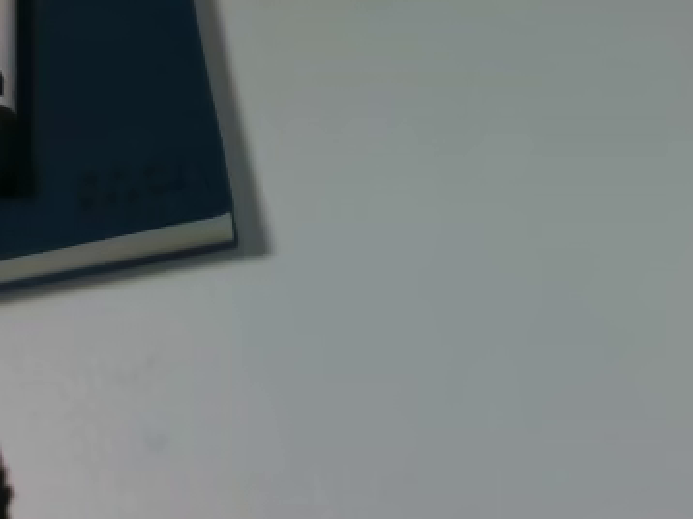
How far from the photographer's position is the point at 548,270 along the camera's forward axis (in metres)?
0.44

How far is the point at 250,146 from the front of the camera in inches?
18.88

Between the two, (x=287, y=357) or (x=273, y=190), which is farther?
(x=273, y=190)

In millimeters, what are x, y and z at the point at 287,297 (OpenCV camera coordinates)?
(-22, 14, 438)

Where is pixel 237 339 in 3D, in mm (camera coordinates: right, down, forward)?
(-39, 29, 428)

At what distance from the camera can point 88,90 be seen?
1.575 ft

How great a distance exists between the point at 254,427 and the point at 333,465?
0.101 ft

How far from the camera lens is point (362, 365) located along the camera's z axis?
42.0 cm

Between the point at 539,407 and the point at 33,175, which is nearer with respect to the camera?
the point at 539,407

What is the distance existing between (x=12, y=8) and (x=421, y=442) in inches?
9.89

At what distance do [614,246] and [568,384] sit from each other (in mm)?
63

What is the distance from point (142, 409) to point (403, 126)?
156 millimetres

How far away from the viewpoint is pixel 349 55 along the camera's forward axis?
0.51 metres

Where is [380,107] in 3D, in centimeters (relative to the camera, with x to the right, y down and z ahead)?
(1.4, -6.3, 48.8)

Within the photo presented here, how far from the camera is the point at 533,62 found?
498mm

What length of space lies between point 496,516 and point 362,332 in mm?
82

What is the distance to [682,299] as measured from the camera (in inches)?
16.87

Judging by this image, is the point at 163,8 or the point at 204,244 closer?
the point at 204,244

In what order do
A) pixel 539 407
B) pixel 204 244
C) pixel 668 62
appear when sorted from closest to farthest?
pixel 539 407, pixel 204 244, pixel 668 62

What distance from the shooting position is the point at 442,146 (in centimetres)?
47.5

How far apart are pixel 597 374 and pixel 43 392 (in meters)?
0.19

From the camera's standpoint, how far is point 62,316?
0.44 metres

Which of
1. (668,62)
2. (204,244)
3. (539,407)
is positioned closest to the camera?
(539,407)
